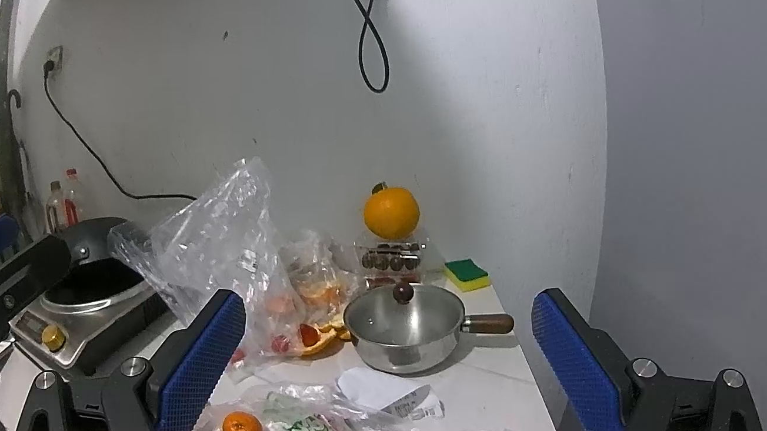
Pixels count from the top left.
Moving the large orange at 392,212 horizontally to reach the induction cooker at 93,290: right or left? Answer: left
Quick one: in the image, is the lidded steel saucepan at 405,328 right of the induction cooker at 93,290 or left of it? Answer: right
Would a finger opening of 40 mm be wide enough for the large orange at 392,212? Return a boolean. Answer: False
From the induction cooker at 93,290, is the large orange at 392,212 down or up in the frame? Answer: up
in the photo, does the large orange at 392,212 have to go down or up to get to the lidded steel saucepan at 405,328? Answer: down
